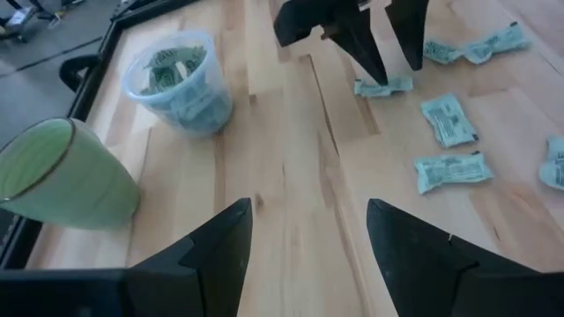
Q1. Reading across the image the way English is read, which one comes earlier, the green mug or the pale green sachet @ (x=456, y=167)?
A1. the green mug

Q2. To set a block down between the green mug and the pale green sachet @ (x=456, y=167) in the image, which side of the green mug should it go on, right or left?
A2. right

